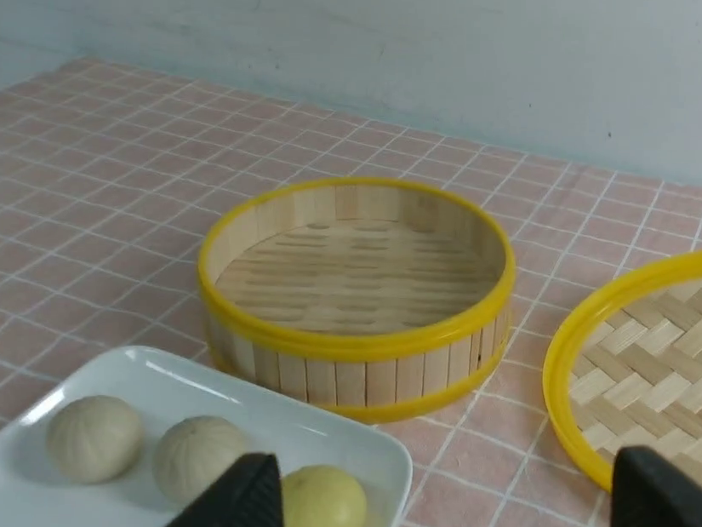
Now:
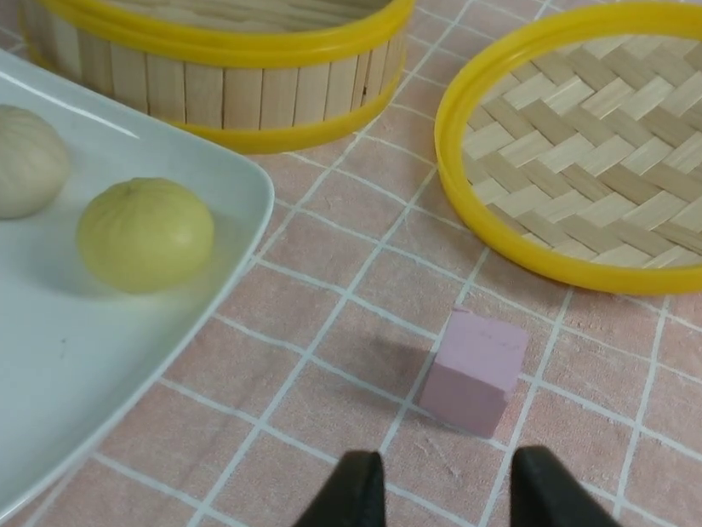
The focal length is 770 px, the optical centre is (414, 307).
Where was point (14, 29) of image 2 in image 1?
[200, 336]
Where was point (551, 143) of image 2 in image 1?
[650, 383]
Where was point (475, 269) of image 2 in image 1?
[593, 513]
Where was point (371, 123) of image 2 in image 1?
[487, 380]
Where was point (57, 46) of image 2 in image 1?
[236, 355]
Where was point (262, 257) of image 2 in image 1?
[405, 518]
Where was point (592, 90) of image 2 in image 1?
[682, 331]
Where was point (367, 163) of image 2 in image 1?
[486, 418]
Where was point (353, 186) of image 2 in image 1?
[477, 442]
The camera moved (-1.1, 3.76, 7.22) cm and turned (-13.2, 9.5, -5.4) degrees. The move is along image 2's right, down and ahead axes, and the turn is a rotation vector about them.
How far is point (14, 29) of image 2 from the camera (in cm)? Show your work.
Match in image 1: (200, 336)
Lens distortion: small
Without the rotation = (200, 336) rotated by (13.2, -9.5, 5.4) degrees = (54, 124)
Shift in y = 124 - 29 = 95 px
Pixels from centre = 124 - 307 = -183 px
Depth = (focal length × move down - pixels from centre × move ahead) / shift = (770 × 3.76 - (-183) × 7.22) / 95 = (2895.2 - (-1321.26)) / 95 = 4216.46 / 95 = 44.4 cm
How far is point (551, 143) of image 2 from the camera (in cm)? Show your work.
Match in image 1: (650, 383)
Lens distortion: small
Without the rotation = (650, 383) rotated by (13.2, -9.5, 5.4) degrees = (516, 220)
Shift in y = 220 - 143 = 77 px
Pixels from centre = 220 - 307 = -87 px
Depth = (focal length × move down - pixels from centre × move ahead) / shift = (770 × 3.76 - (-87) × 7.22) / 77 = (2895.2 - (-628.14)) / 77 = 3523.34 / 77 = 45.8 cm
